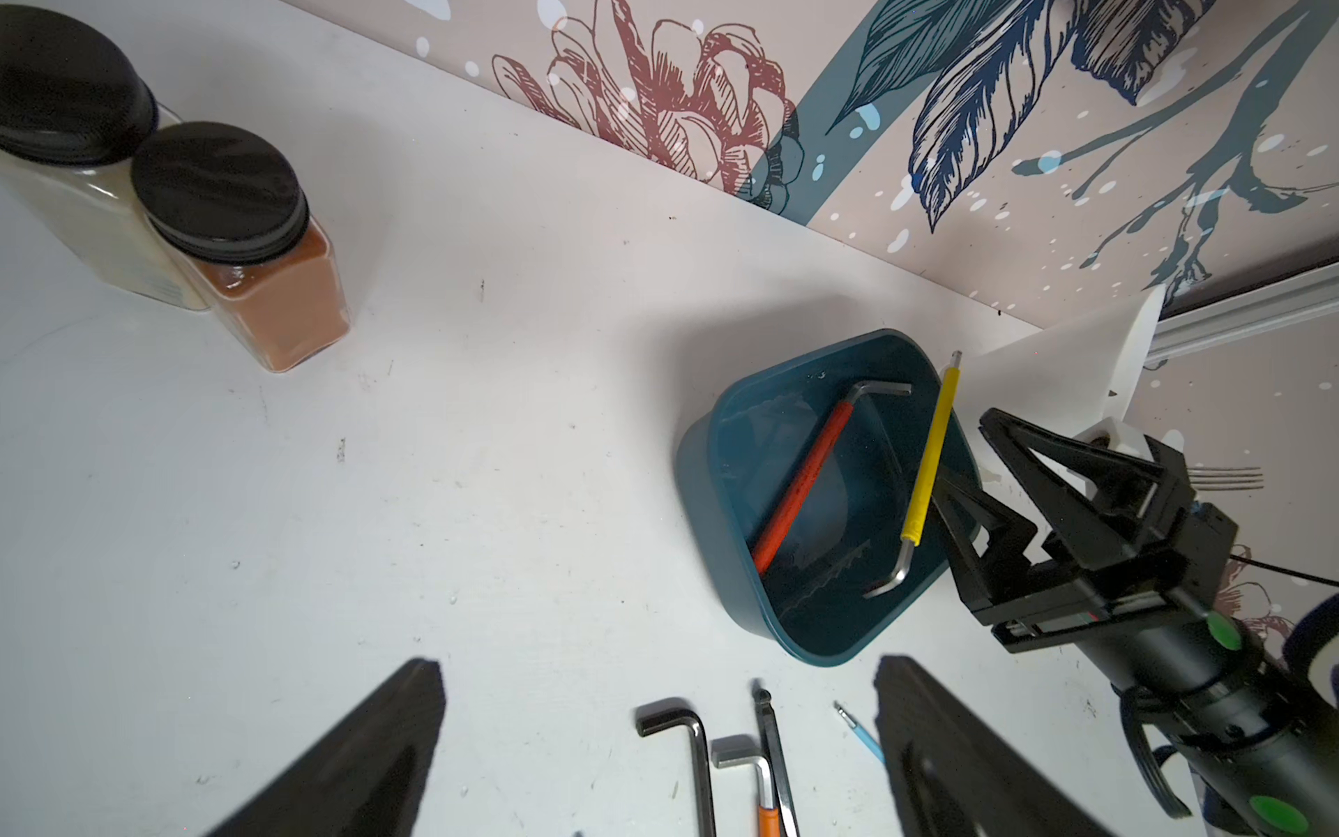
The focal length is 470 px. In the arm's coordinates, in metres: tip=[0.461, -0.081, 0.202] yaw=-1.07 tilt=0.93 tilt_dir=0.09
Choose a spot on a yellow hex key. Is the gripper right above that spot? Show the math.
Yellow hex key: pixel (929, 457)
Where the gripper would land: (496, 624)
Gap right in the image ≈ 0.228 m
Gap up in the image ≈ 0.088 m
Image right, in the arm's axes = (cos(yaw), sin(yaw)) = (cos(-1.07), sin(-1.07)) = (0.480, -0.877)
Image up, in the arm's axes = (-sin(yaw), cos(yaw)) = (0.877, 0.480)
Move = gap right × image right + gap up × image up = 0.228 × (0.480, -0.877) + 0.088 × (0.877, 0.480) = (0.187, -0.158) m
Goal = tip + move = (0.461, -0.081) + (0.187, -0.158) = (0.648, -0.239) m
Distance to move = √(0.187² + (-0.158)²) = 0.245 m
Lined up (within 0.02 m)? 0.245 ≥ 0.02, so no
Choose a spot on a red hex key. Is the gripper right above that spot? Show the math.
Red hex key: pixel (800, 486)
Where the gripper would land: (496, 624)
Gap right in the image ≈ 0.206 m
Gap up in the image ≈ 0.085 m
Image right, in the arm's axes = (cos(yaw), sin(yaw)) = (cos(-1.07), sin(-1.07)) = (0.480, -0.877)
Image up, in the arm's axes = (-sin(yaw), cos(yaw)) = (0.877, 0.480)
Move = gap right × image right + gap up × image up = 0.206 × (0.480, -0.877) + 0.085 × (0.877, 0.480) = (0.173, -0.140) m
Goal = tip + move = (0.461, -0.081) + (0.173, -0.140) = (0.634, -0.221) m
Distance to move = √(0.173² + (-0.140)²) = 0.223 m
Lined up (within 0.02 m)? 0.223 ≥ 0.02, so no
